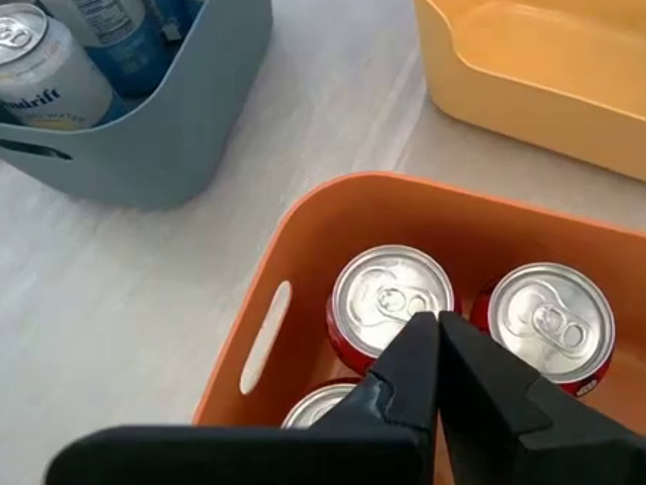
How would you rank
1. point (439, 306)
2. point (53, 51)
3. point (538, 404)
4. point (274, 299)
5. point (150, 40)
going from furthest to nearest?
1. point (150, 40)
2. point (53, 51)
3. point (274, 299)
4. point (439, 306)
5. point (538, 404)

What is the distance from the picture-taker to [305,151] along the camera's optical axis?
1.374 feet

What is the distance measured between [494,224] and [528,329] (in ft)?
0.197

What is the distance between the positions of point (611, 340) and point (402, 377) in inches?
6.76

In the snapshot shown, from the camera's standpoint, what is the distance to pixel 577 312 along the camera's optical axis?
205 mm

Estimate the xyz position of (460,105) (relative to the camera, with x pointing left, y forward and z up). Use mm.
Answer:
(-113, 384, 112)

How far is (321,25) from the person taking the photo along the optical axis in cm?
48.5

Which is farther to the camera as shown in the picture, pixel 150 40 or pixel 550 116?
pixel 150 40

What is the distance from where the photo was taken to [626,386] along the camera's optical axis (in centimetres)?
29.1

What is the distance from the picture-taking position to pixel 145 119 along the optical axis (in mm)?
304

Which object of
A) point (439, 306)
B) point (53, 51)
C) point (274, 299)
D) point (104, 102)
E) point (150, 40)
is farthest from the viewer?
point (150, 40)

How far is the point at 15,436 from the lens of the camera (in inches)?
13.69

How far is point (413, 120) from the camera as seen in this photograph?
1.373ft

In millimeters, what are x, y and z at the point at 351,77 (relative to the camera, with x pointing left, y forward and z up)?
(-27, 450, 154)

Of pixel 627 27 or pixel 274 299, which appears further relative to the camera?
pixel 627 27

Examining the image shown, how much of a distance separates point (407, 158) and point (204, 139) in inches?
6.39

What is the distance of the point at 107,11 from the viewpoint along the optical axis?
38.9 cm

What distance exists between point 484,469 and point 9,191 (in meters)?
0.481

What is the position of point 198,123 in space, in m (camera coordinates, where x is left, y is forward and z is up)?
(0.088, 0.358, 0.086)

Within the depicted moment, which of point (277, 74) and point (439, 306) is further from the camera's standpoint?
point (277, 74)

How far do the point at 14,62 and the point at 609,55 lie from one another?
1.544ft

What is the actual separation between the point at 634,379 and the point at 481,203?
17.8 cm

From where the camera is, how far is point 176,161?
357 millimetres
